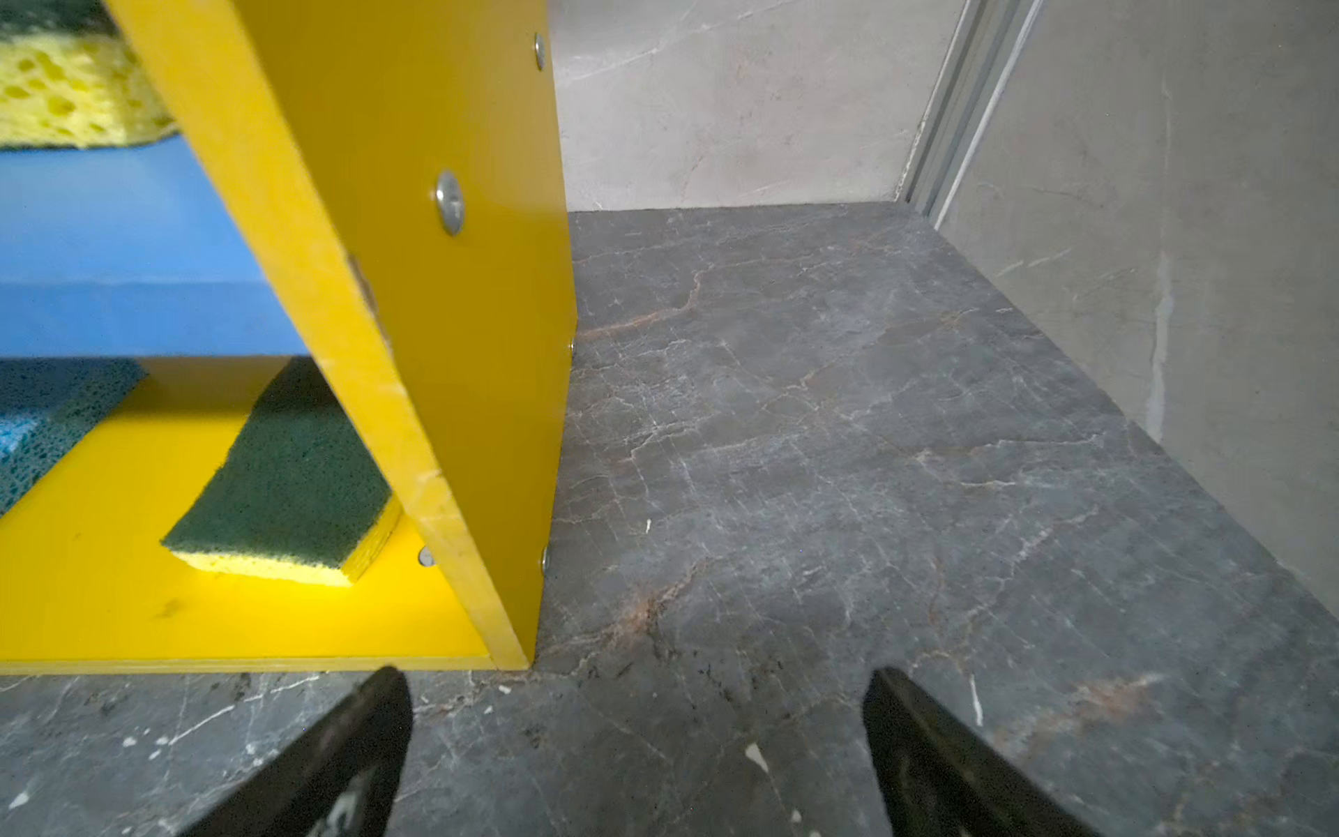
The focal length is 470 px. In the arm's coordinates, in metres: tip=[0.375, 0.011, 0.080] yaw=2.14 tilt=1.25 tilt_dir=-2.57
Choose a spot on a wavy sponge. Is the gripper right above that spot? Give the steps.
Wavy sponge: pixel (86, 88)
Spot straight below the gripper: (632, 770)
Gap right in the image ≈ -0.099 m
Gap up in the image ≈ 0.068 m
Image right, in the arm's axes = (cos(yaw), sin(yaw)) = (cos(2.14), sin(2.14)) = (-0.539, 0.842)
Image up, in the arm's axes = (-sin(yaw), cos(yaw)) = (-0.842, -0.539)
Move = gap right * image right + gap up * image up = -0.099 * (-0.539, 0.842) + 0.068 * (-0.842, -0.539) = (-0.004, -0.120) m
Goal = tip + move = (0.375, 0.011) + (-0.004, -0.120) = (0.371, -0.109) m
Distance to move = sqrt((-0.004)^2 + (-0.120)^2) = 0.120 m
Lined up (within 0.02 m)? 0.120 >= 0.02, so no
